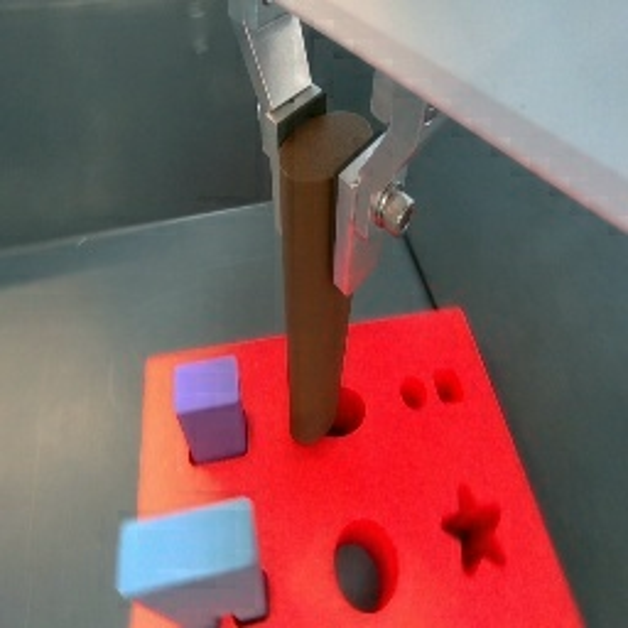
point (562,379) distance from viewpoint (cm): 26.4
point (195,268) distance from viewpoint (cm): 35.5
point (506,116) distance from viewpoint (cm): 6.7
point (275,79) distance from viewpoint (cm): 12.2
